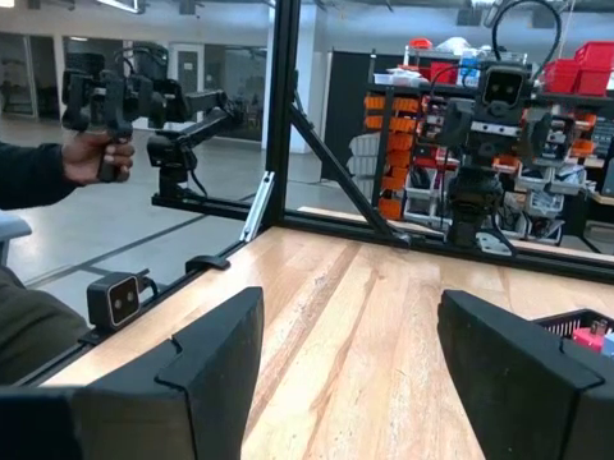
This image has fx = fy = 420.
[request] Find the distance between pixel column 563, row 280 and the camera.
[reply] Estimated at 69.6 cm.
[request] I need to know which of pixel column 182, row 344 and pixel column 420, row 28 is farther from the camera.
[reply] It's pixel column 420, row 28.
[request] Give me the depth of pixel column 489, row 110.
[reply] Approximately 55.5 cm.
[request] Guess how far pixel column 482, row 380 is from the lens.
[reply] Close to 8.3 cm.
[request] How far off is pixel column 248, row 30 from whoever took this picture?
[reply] Pixel column 248, row 30 sits about 473.5 cm away.
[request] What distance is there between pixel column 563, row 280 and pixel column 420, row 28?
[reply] Straight line: 430.7 cm.
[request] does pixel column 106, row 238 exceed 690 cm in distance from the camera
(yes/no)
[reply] no
